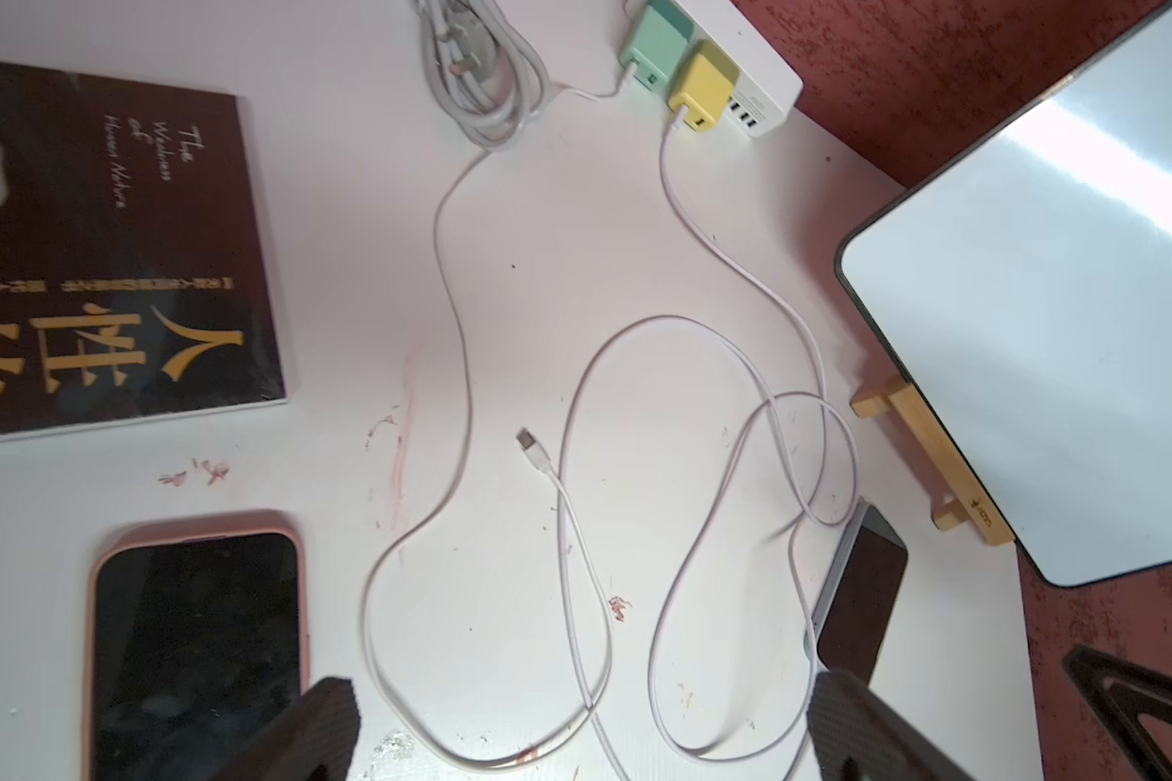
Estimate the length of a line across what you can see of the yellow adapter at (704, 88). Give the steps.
True size ≈ 4.7 cm
Opposite edges: (680, 69), (727, 106)
Size in the image = √((727 − 680)² + (106 − 69)²) = 60 px
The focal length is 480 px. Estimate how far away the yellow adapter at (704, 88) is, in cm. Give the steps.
Depth = focal length × true size / size in the image = 480 × 4.7 / 60 = 37.6 cm
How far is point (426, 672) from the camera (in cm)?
25.1
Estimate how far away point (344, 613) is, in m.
0.24
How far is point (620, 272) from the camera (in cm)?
35.7
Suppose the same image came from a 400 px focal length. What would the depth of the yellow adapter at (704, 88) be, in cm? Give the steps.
Depth = focal length × true size / size in the image = 400 × 4.7 / 60 = 31.3 cm
